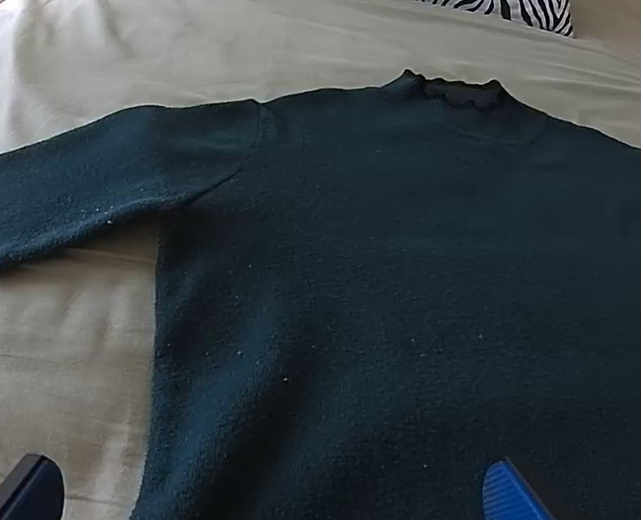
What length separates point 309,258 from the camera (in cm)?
28.9

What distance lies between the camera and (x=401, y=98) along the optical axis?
452 millimetres

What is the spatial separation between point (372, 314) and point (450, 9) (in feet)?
2.203

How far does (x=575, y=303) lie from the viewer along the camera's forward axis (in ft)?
0.962

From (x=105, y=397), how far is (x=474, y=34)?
666mm

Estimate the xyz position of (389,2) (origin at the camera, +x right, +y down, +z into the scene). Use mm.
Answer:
(114, -400, 722)

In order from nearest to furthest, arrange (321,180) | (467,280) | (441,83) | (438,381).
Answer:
(438,381)
(467,280)
(321,180)
(441,83)

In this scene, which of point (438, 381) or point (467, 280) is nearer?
point (438, 381)

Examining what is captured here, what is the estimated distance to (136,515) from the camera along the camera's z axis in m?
0.168

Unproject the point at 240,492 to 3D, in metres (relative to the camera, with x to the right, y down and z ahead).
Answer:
(-0.030, 0.090, 0.182)

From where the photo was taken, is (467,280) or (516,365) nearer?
(516,365)

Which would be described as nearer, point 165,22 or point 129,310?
point 129,310

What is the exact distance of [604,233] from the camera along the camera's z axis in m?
0.350

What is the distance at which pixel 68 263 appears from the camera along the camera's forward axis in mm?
277

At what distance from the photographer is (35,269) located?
27.0 centimetres

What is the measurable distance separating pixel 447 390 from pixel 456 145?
0.241 metres

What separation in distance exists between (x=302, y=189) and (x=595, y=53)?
66.9 cm

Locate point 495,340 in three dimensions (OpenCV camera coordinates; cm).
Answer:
(9.5, 4.2, 26.3)

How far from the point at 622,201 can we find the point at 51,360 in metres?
0.438

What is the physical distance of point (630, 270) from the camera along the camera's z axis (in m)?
0.324

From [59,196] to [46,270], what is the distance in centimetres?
5.9

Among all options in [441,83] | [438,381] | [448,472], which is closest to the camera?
[448,472]

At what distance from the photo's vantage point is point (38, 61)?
1.592ft
